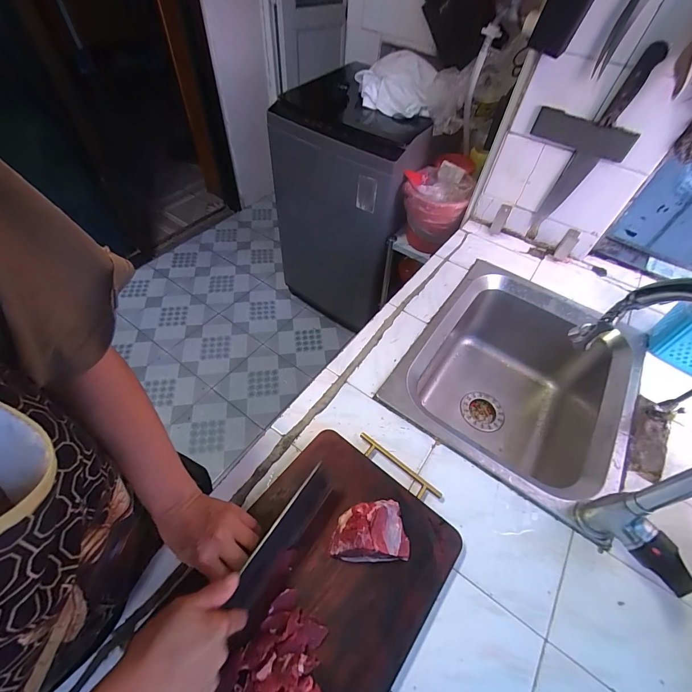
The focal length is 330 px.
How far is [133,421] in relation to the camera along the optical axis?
0.349 meters

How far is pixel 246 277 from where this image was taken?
5.642 feet

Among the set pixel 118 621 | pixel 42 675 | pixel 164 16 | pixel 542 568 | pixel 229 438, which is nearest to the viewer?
pixel 42 675

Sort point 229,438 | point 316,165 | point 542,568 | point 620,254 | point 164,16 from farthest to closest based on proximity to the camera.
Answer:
point 164,16 → point 229,438 → point 316,165 → point 620,254 → point 542,568

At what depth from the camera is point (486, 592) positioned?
0.441 metres

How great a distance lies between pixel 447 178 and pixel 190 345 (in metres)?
1.207

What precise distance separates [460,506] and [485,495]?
44 mm

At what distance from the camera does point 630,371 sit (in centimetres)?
64.2

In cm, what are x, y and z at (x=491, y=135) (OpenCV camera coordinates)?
(36.8, -53.2, 84.3)

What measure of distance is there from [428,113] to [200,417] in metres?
1.292

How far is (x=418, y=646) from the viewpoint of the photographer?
0.399 meters

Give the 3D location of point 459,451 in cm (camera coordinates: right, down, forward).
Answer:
(18.6, 17.3, 54.7)

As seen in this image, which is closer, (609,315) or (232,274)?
(609,315)

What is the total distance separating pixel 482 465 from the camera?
1.747 feet

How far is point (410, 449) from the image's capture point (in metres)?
0.546

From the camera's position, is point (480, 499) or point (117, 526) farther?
point (480, 499)

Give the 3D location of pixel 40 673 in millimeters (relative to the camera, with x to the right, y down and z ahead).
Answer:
(-264, 283, 288)

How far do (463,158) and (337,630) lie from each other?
1.233m

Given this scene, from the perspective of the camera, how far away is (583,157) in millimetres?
726

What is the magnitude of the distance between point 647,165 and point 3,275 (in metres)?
1.024

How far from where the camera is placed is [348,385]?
612mm

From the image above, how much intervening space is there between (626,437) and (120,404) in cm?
76.1

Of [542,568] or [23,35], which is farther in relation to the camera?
[23,35]
